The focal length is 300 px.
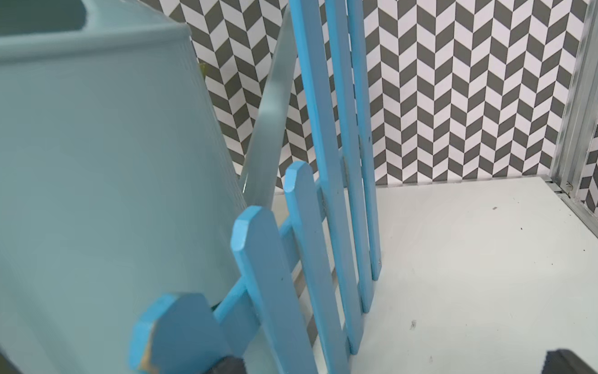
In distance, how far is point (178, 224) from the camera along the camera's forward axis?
139 millimetres

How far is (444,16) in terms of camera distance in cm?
34.7

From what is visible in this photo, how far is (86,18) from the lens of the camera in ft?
0.41

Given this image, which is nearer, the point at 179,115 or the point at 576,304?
the point at 179,115

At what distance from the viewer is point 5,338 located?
14.2 cm

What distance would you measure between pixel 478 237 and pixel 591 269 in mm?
111

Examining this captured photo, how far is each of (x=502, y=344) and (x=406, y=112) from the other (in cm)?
28.9

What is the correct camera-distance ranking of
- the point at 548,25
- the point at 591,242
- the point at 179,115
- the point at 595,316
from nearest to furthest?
the point at 179,115 → the point at 595,316 → the point at 591,242 → the point at 548,25

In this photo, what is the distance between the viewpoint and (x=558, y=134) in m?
0.38

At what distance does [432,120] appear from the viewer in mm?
407

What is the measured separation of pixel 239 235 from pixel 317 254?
6.3cm

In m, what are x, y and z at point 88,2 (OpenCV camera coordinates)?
(-0.071, -0.060, 0.123)

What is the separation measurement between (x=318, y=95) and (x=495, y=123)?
361 mm

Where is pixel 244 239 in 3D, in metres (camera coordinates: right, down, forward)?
(-0.017, 0.016, 0.108)

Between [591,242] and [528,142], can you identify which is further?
[528,142]

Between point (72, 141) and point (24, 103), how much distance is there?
1.4 cm

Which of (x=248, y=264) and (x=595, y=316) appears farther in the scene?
(x=595, y=316)

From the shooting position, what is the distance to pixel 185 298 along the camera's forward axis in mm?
88

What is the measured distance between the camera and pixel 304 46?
0.450ft

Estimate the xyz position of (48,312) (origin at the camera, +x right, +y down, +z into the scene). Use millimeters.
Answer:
(-88, 42, 131)

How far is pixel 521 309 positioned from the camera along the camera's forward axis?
0.24m

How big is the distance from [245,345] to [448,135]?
39.7cm

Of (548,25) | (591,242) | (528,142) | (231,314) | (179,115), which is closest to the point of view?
(231,314)
